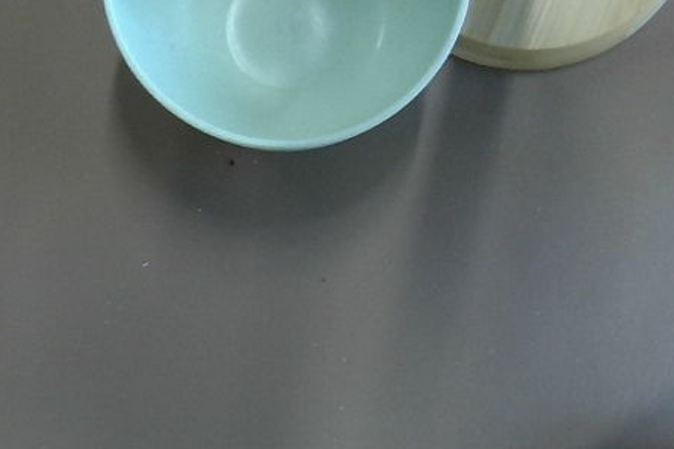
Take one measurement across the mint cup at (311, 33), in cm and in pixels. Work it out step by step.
True span ≈ 12.4 cm
Endpoints: (114, 33), (458, 33)
Span in pixels = 458 − 114 = 344 px
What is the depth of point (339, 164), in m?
0.305
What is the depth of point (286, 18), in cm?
30.3
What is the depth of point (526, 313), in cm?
30.0
